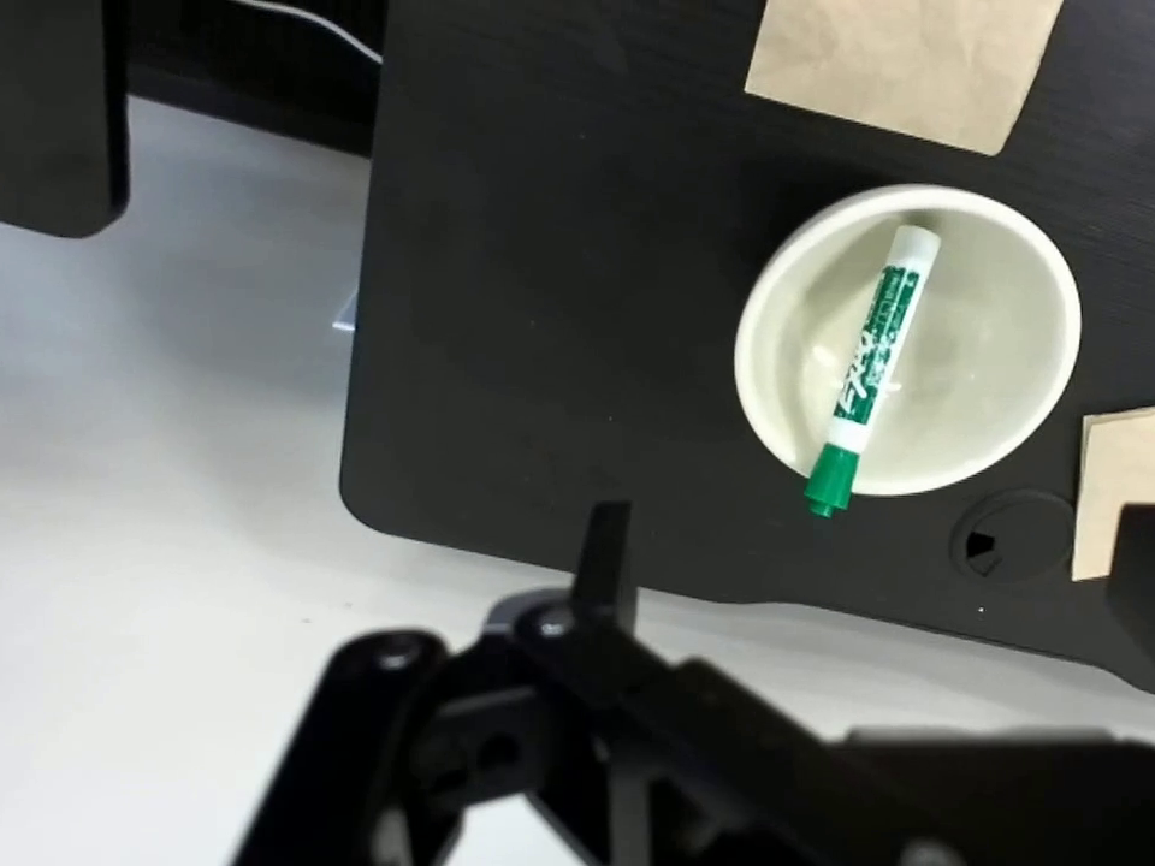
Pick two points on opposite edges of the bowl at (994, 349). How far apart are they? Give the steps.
Actual size ≈ 12.3 cm
Opposite edges: (752, 288), (1061, 392)
Size in pixels = √((1061 − 752)² + (392 − 288)²) = 326 px
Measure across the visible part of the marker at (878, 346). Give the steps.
Actual size ≈ 11.7 cm
Opposite edges: (819, 515), (921, 228)
Size in pixels = √((921 − 819)² + (515 − 228)²) = 305 px
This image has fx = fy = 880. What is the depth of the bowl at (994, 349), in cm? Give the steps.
Depth = focal length × actual size / size in pixels = 880 × 12.3 / 326 = 33.2 cm
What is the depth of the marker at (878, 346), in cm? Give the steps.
Depth = focal length × actual size / size in pixels = 880 × 11.7 / 305 = 33.8 cm
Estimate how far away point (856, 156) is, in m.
0.352
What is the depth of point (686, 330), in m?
0.392
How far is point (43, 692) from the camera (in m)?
0.492
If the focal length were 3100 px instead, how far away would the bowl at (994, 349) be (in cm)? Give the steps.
Depth = focal length × actual size / size in pixels = 3100 × 12.3 / 326 = 117.0 cm
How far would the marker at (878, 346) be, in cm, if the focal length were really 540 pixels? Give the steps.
Depth = focal length × actual size / size in pixels = 540 × 11.7 / 305 = 20.7 cm
